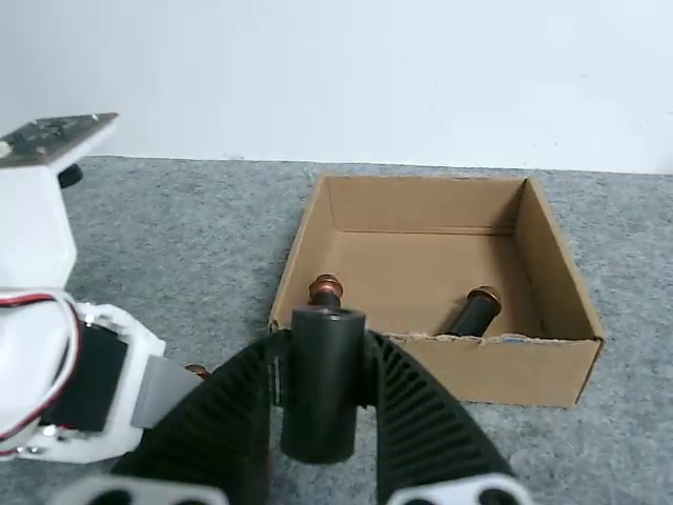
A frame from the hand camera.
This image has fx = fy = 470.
the spot at pixel (287, 210) z distance from camera: 410 mm
the spot at pixel (203, 18) depth from viewpoint: 415 mm
which nearer the upright black sleeve located at (319, 378) or the spot at pixel (574, 67): The upright black sleeve located at (319, 378)
distance from camera to the spot at pixel (472, 89): 422 mm
the spot at pixel (291, 100) camera depth: 451 mm
real distance the spot at pixel (203, 18) to the upright black sleeve located at (319, 378): 399 mm
the spot at pixel (516, 260) z-depth: 339 mm
